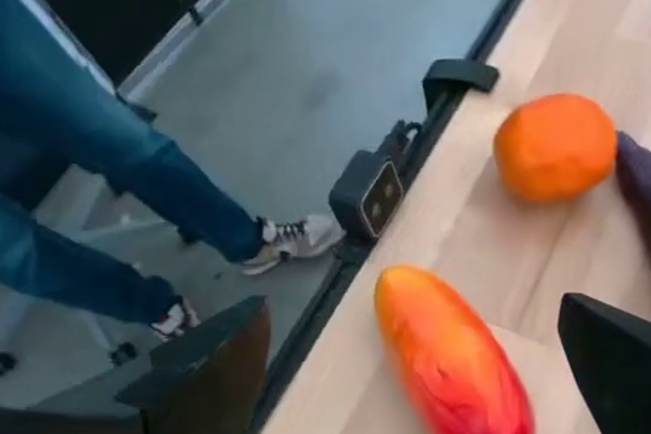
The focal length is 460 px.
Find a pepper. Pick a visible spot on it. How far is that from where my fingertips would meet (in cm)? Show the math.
Where the fingertips would meet: at (414, 311), depth ≈ 10.9 cm
Pepper: at (453, 366), depth ≈ 22.2 cm
Ahead = object depth − fingertip depth = 22.2 − 10.9 = 11.3 cm
Right of the fingertips ≈ 3.0 cm
Down from the fingertips ≈ 4.6 cm
Straight-line distance = √(ahead² + right² + down²) = √(11.3² + 3.0² + 4.6²) = 12.6 cm
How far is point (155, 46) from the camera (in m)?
1.916
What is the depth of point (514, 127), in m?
0.284
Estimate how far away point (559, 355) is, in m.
0.270
